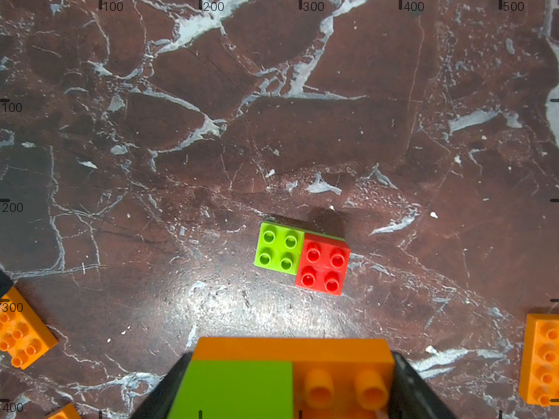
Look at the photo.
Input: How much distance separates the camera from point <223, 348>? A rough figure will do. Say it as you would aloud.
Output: Nine centimetres.
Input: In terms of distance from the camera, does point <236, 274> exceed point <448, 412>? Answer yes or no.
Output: Yes.
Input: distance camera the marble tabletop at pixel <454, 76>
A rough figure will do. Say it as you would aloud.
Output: Nineteen centimetres.
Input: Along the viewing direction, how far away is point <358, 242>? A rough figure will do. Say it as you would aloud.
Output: Twenty-one centimetres.
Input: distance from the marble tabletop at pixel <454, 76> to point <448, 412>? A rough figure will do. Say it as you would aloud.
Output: Twenty centimetres.
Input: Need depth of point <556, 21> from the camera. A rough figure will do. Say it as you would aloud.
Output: Eighteen centimetres.
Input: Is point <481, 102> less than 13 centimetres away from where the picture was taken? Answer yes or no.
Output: No.
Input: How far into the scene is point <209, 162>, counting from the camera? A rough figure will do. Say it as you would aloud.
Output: Twenty-one centimetres.
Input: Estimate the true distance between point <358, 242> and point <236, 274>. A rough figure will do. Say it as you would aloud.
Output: Ten centimetres.
